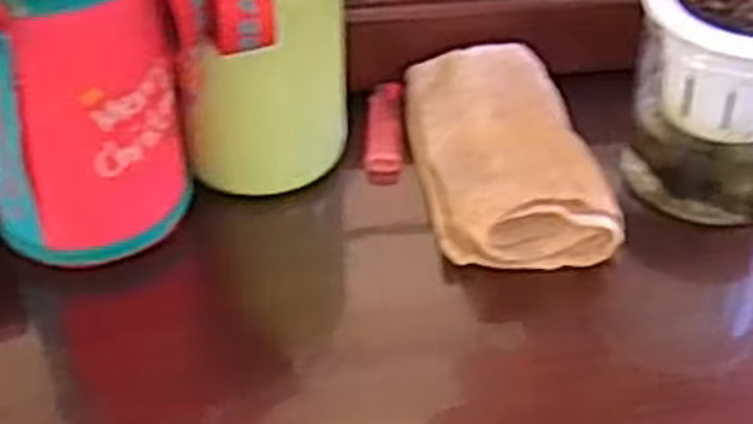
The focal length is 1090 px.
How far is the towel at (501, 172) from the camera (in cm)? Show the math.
Edge pixels: (514, 44), (514, 271)
True size ≈ 12.9 cm
Apparent size = 271 − 44 = 227 px
Depth = focal length × true size ÷ apparent size = 1090 × 12.9 ÷ 227 = 61.9 cm
